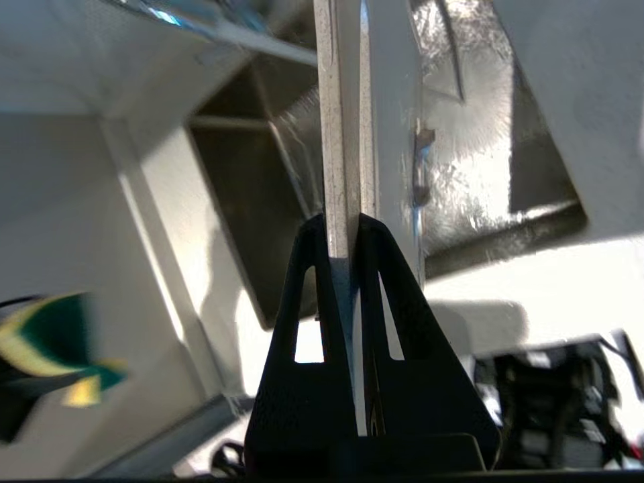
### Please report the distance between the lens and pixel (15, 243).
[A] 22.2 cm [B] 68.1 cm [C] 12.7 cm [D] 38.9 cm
B

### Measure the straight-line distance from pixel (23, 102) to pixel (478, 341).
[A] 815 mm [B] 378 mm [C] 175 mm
A

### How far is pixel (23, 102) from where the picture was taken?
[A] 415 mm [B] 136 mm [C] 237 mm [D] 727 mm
D

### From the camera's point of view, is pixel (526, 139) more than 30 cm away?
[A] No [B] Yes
B

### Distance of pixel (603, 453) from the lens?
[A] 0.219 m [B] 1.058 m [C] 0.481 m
B

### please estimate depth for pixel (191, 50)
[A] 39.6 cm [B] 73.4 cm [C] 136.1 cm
B

